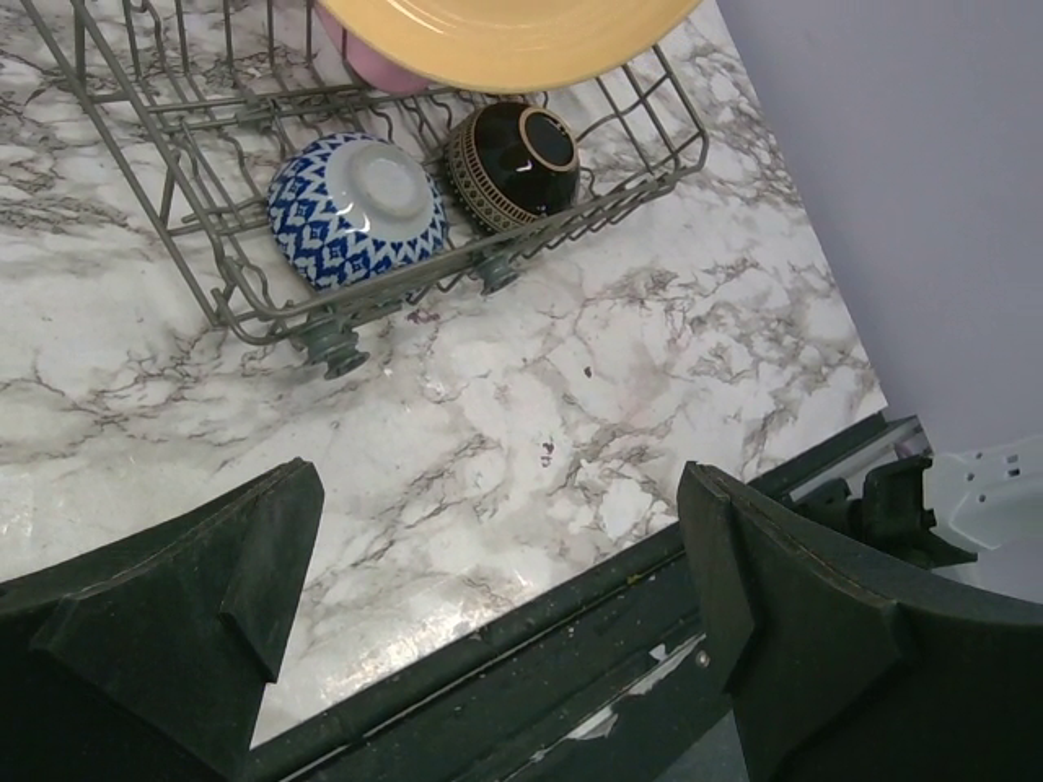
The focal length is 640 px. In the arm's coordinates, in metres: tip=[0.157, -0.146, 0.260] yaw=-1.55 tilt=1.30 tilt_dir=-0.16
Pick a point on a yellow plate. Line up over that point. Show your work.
Yellow plate: pixel (473, 44)
Spot straight below the gripper: (266, 574)
Offset right in the picture: about 0.010 m
Offset up in the picture: about 0.189 m
Picture right, in the arm's axes = (cos(yaw), sin(yaw)) = (cos(-1.55), sin(-1.55)) = (0.021, -1.000)
Picture up, in the arm's axes = (-sin(yaw), cos(yaw)) = (1.000, 0.021)
Move = offset right * picture right + offset up * picture up = 0.010 * (0.021, -1.000) + 0.189 * (1.000, 0.021) = (0.189, -0.006) m
Target = tip + move = (0.157, -0.146) + (0.189, -0.006) = (0.346, -0.152) m
Distance to move = sqrt(0.189^2 + (-0.006)^2) = 0.189 m
Lined up already (within 0.02 m)? 0.189 >= 0.02, so no
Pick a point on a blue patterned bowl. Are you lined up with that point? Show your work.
Blue patterned bowl: pixel (356, 212)
Spot straight below the gripper: (266, 574)
Offset right in the picture: about 0.009 m
Offset up in the picture: about 0.200 m
Picture right, in the arm's axes = (cos(yaw), sin(yaw)) = (cos(-1.55), sin(-1.55)) = (0.021, -1.000)
Picture up, in the arm's axes = (-sin(yaw), cos(yaw)) = (1.000, 0.021)
Move = offset right * picture right + offset up * picture up = 0.009 * (0.021, -1.000) + 0.200 * (1.000, 0.021) = (0.200, -0.005) m
Target = tip + move = (0.157, -0.146) + (0.200, -0.005) = (0.357, -0.151) m
Distance to move = sqrt(0.200^2 + (-0.005)^2) = 0.200 m
Lined up (within 0.02 m)? 0.200 >= 0.02, so no
